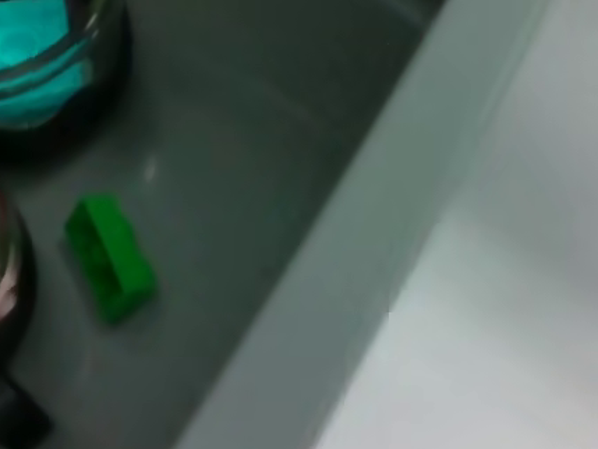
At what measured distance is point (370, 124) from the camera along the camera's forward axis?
0.262 meters

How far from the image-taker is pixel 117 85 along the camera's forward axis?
251 millimetres

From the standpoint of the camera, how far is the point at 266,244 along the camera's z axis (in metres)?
0.246

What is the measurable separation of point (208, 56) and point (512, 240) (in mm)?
110

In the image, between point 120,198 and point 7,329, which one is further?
point 120,198

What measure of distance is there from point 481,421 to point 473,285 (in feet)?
0.126

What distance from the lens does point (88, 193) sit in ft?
0.820

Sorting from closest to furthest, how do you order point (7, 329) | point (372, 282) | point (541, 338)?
point (372, 282) < point (7, 329) < point (541, 338)

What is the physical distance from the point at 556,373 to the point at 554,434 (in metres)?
0.017

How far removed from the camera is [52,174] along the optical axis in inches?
9.89

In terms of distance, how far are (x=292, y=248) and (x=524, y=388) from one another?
75 mm

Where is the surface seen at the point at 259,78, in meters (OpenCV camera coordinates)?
(-0.012, -0.046, 0.267)

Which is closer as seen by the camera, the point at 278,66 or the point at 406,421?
the point at 406,421

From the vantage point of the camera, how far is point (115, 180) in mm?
252

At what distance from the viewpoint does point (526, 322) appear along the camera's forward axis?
9.50 inches

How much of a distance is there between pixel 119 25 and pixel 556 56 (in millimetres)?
139

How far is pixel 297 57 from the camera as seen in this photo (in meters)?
0.271

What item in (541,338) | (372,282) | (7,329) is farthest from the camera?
(541,338)

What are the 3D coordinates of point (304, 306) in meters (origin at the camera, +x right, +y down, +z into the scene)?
(0.001, 0.008, 0.081)

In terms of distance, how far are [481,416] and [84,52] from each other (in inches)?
5.66

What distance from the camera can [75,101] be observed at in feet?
0.771

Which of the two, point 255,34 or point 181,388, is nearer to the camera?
point 181,388

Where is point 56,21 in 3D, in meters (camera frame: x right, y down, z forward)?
(-0.071, -0.060, 0.249)
